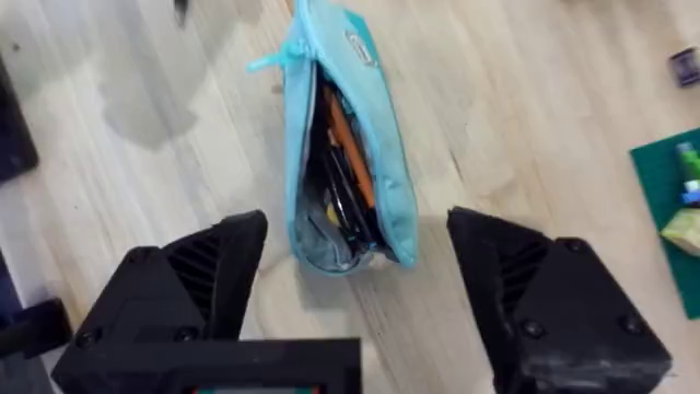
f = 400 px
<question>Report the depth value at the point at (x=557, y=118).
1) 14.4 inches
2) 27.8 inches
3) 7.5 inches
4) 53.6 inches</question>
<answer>1) 14.4 inches</answer>
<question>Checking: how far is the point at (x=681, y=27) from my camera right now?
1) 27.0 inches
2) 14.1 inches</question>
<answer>2) 14.1 inches</answer>
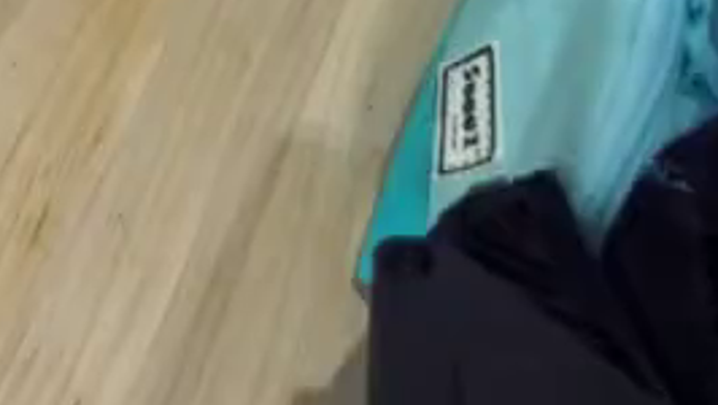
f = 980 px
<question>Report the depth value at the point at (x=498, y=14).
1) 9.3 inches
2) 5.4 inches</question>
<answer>1) 9.3 inches</answer>
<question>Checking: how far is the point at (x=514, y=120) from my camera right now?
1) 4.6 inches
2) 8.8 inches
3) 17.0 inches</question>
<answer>2) 8.8 inches</answer>
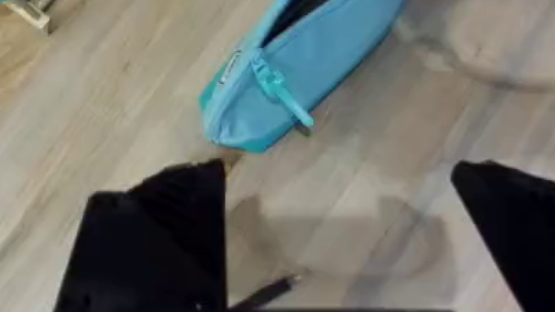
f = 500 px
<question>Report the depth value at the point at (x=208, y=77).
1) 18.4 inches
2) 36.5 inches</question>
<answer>1) 18.4 inches</answer>
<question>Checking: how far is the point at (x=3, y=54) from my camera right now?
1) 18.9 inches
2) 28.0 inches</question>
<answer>1) 18.9 inches</answer>
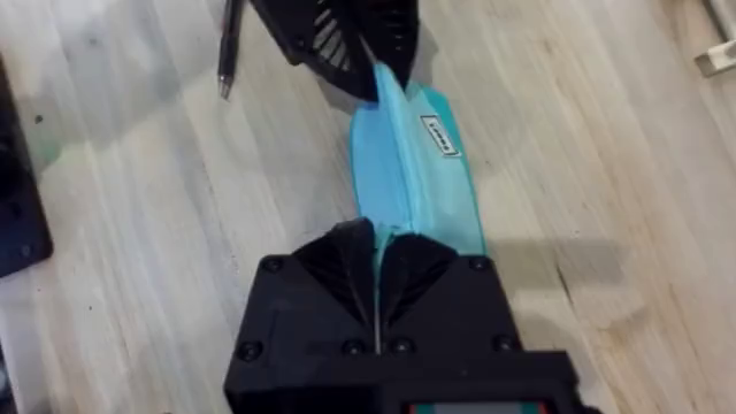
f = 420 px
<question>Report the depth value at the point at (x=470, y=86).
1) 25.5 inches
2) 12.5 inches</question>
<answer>2) 12.5 inches</answer>
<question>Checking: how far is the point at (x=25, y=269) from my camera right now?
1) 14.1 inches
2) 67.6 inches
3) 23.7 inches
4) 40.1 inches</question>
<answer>1) 14.1 inches</answer>
